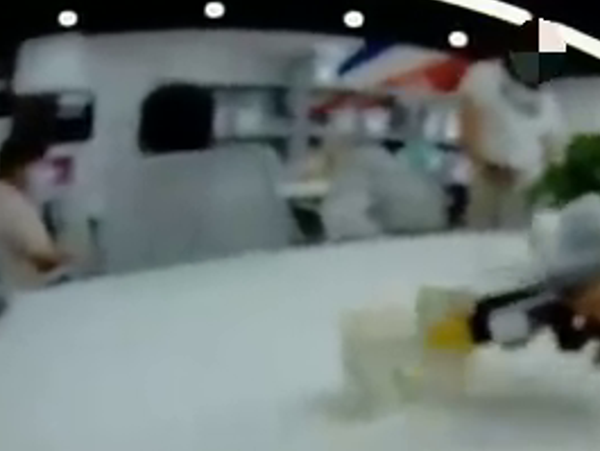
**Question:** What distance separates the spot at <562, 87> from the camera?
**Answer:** around 601.4 cm

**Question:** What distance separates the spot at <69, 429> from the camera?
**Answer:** around 40.9 cm

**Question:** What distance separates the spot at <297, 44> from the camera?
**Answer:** around 538.5 cm

